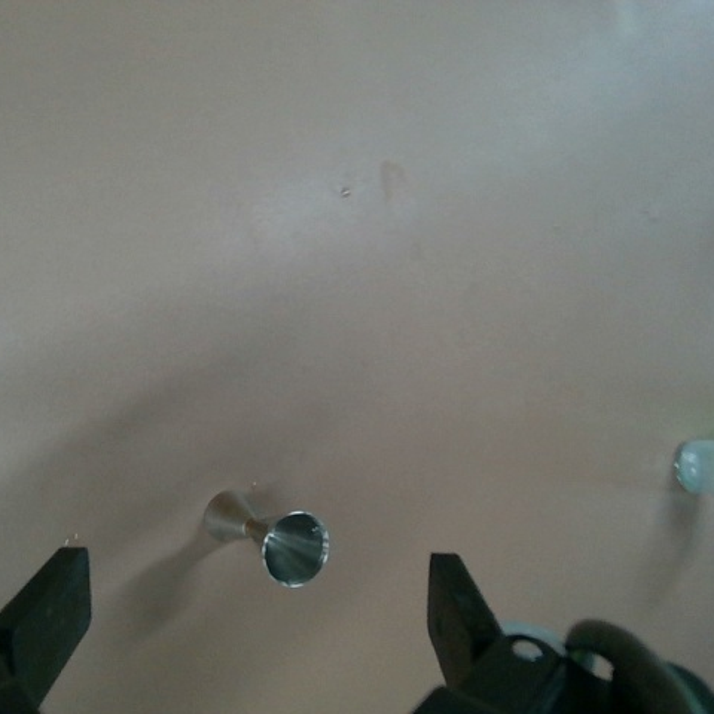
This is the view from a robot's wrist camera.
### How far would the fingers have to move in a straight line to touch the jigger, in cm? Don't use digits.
twenty-three centimetres

